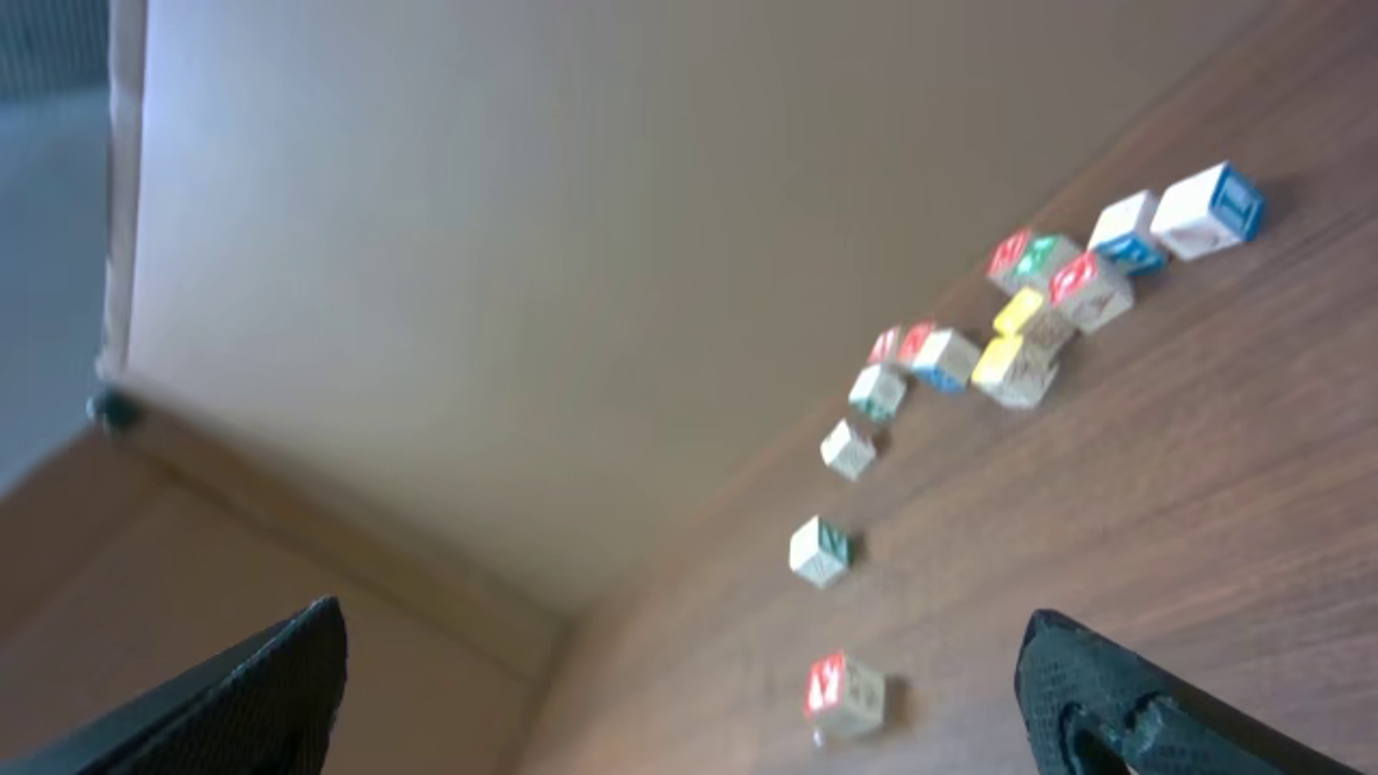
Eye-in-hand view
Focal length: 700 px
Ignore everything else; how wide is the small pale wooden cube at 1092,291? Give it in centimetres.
About 3.9cm.
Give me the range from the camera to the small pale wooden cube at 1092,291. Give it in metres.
I'd say 0.387m.
